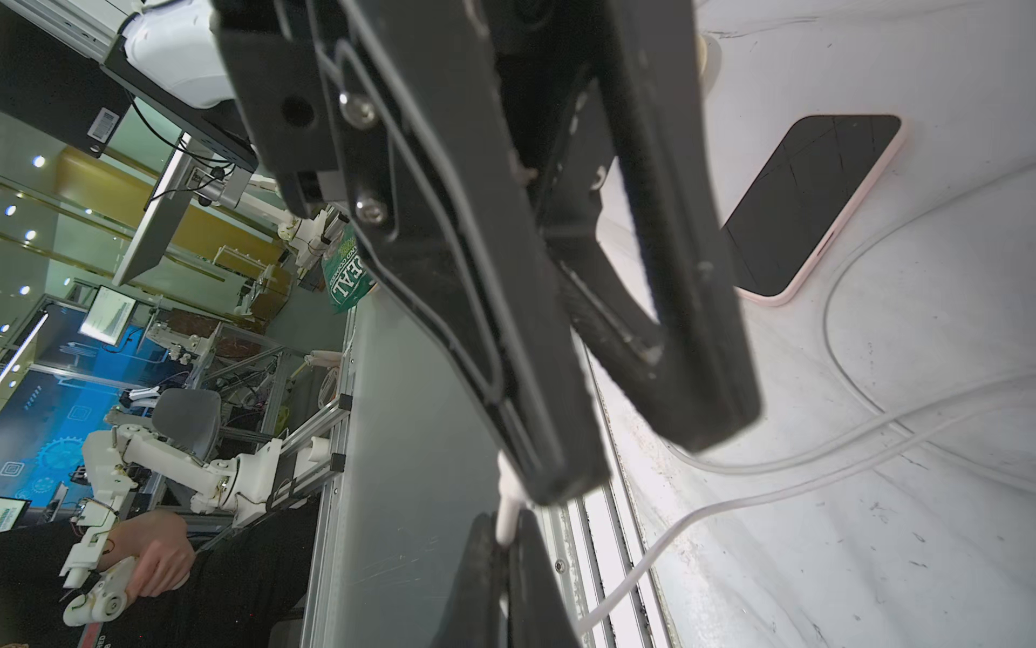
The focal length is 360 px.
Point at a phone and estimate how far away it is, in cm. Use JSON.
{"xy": [825, 165], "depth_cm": 28.2}
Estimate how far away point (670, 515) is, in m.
0.280
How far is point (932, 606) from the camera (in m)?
0.184
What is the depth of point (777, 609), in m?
0.222
